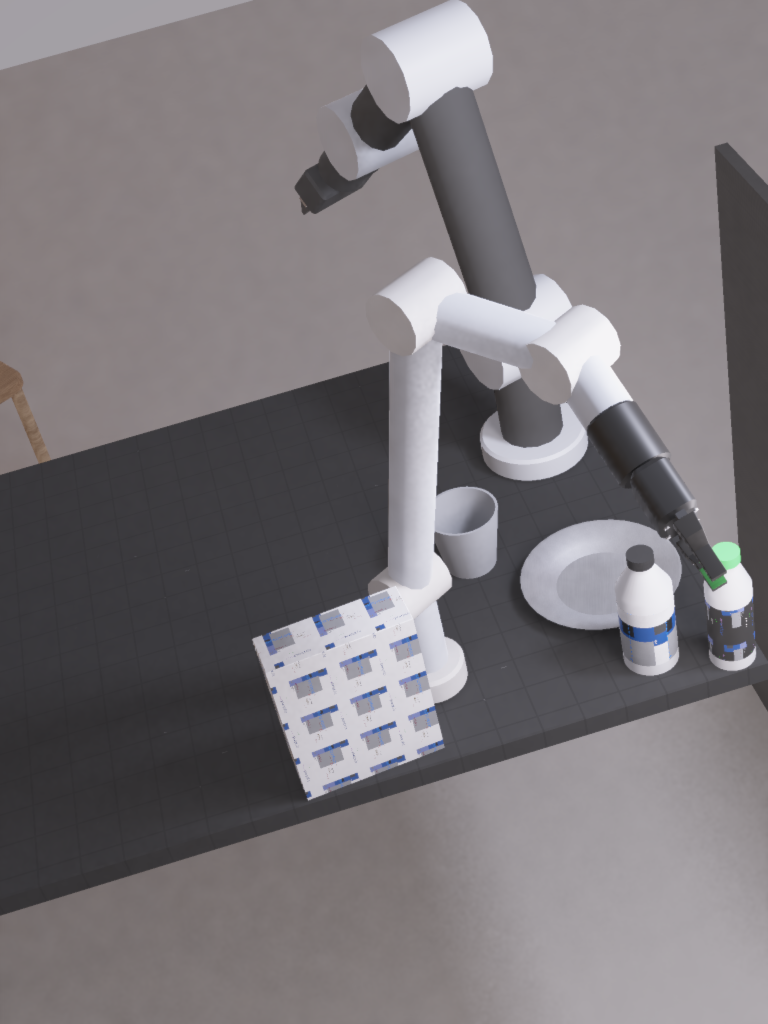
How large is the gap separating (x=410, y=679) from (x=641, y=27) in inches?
157.48

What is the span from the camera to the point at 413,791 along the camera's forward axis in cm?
291.6

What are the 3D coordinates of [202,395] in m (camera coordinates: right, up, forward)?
(-0.460, 0.295, 4.034)

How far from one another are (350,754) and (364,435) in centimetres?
63.2

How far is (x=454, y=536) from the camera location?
190.9 cm

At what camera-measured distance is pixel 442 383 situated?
2.297m

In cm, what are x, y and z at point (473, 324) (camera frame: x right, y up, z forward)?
(7.9, 16.6, 140.7)

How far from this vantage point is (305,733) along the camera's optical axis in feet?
5.527

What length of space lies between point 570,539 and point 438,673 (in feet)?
0.908

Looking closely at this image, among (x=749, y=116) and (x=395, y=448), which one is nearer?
(x=395, y=448)

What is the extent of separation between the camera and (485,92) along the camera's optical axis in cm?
504.1

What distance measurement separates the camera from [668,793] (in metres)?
2.804

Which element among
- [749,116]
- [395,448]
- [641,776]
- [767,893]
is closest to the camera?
[395,448]

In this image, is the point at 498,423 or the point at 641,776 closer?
the point at 498,423

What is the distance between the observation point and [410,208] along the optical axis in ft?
14.975

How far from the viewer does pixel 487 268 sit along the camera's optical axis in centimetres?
194.7

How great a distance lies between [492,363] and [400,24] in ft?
1.382
